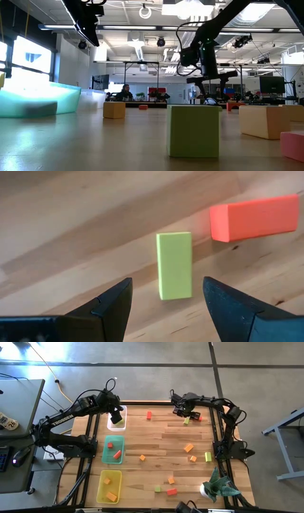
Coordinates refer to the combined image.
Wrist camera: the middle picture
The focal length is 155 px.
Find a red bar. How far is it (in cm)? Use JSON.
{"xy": [254, 217], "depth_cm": 12.2}
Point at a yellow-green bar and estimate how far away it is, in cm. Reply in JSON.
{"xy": [174, 265], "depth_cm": 13.7}
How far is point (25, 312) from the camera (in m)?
0.146
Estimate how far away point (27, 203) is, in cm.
12.7
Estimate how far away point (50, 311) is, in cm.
14.8
